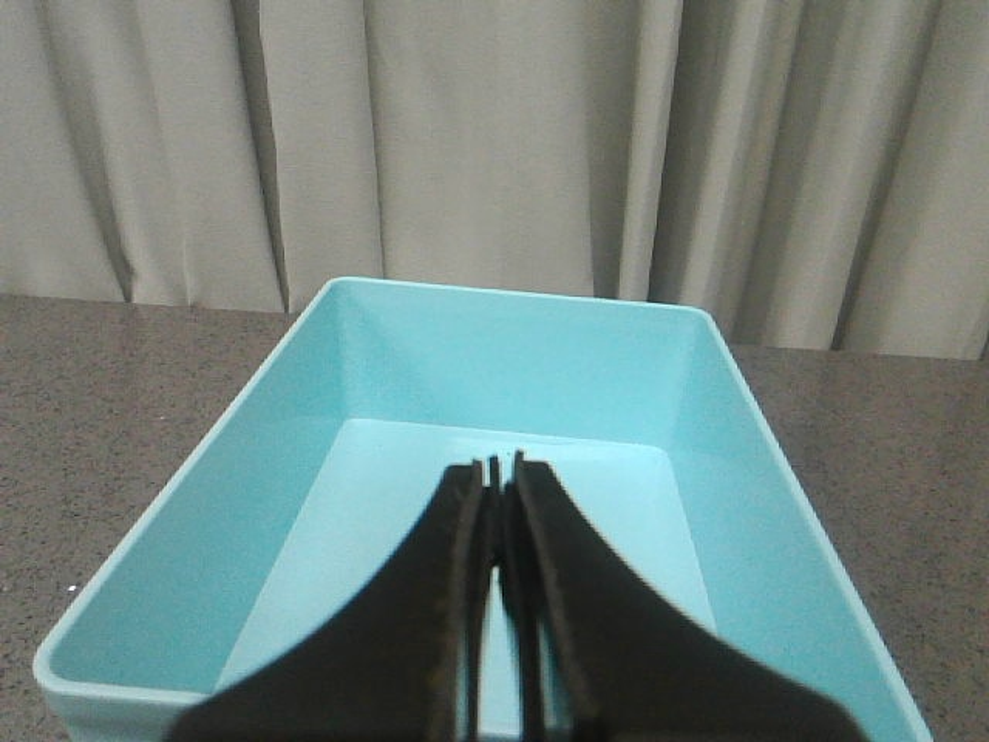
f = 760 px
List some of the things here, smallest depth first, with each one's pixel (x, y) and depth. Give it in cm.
light blue bin: [336, 445], 48.9 cm
gray curtain: [795, 173], 66.0 cm

